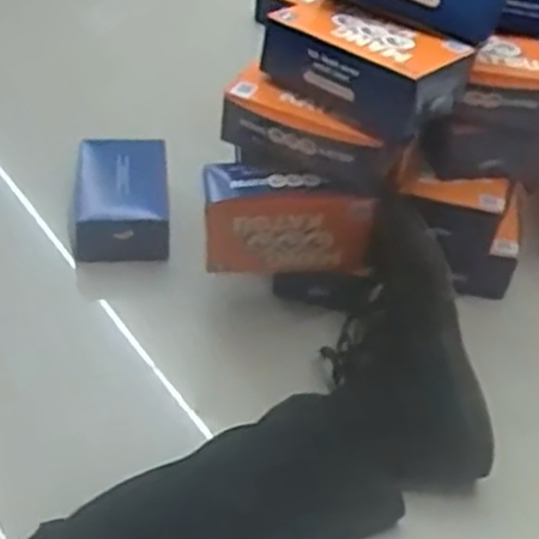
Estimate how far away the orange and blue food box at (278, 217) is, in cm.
94.8
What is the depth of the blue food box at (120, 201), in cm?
111.0
